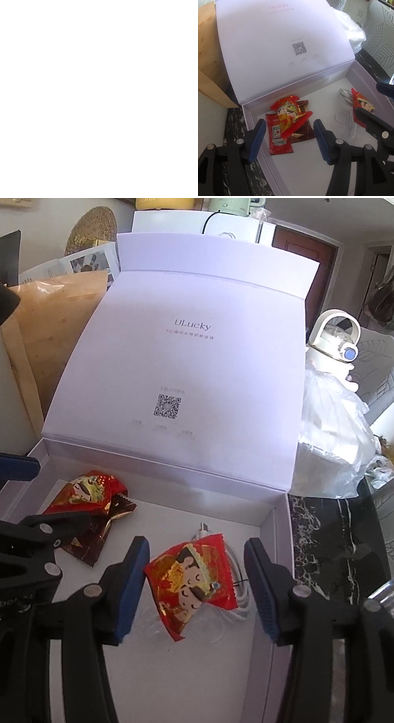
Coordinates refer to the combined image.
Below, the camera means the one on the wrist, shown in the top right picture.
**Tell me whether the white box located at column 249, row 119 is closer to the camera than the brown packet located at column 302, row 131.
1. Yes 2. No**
1.

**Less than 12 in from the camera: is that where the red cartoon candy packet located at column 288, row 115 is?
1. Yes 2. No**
1.

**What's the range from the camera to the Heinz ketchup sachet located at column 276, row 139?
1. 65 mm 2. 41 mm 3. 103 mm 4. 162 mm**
4.

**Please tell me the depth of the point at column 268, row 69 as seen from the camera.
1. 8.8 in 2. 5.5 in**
2.

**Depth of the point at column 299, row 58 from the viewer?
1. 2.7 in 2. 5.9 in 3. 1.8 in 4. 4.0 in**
2.

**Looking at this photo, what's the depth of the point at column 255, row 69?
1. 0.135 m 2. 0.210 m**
1.

